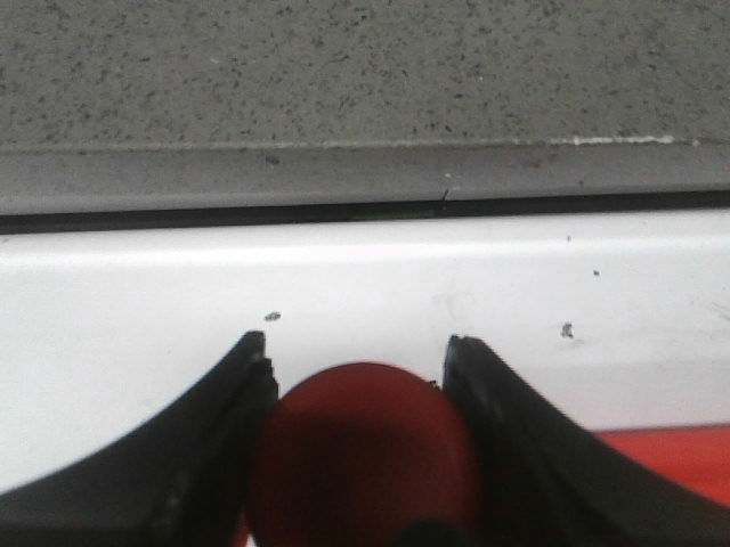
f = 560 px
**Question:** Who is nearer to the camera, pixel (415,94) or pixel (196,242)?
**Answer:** pixel (415,94)

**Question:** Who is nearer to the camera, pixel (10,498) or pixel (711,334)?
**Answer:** pixel (10,498)

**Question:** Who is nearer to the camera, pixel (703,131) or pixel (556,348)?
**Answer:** pixel (703,131)

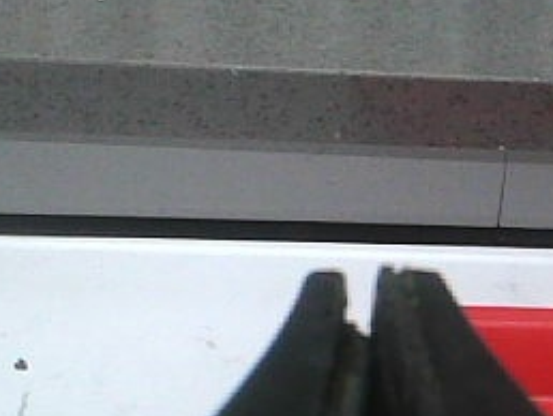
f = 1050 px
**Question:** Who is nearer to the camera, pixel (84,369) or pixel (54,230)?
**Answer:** pixel (84,369)

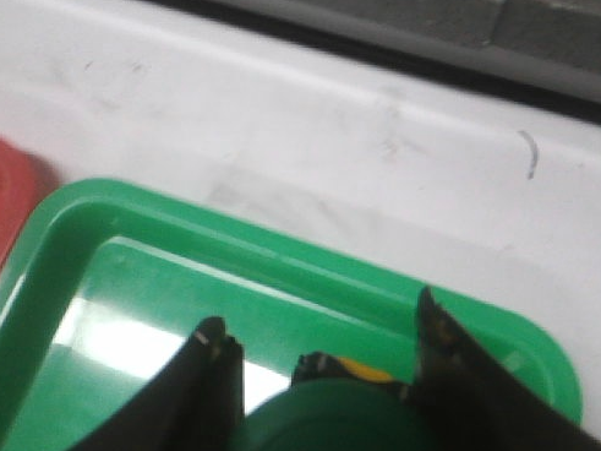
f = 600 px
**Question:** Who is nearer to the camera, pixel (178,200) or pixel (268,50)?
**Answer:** pixel (178,200)

